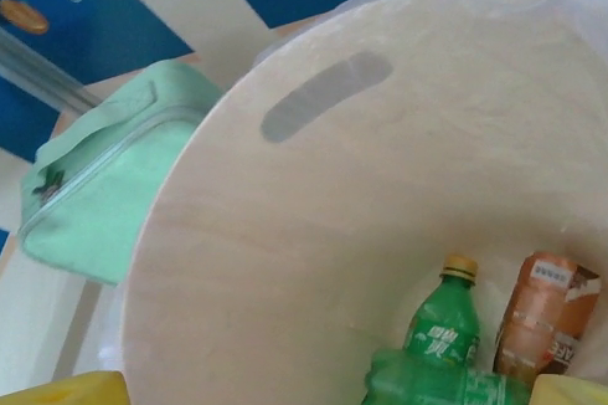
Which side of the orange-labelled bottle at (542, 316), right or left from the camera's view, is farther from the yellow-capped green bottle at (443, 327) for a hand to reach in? right
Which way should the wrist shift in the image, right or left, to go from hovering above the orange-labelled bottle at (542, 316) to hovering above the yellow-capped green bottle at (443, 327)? left
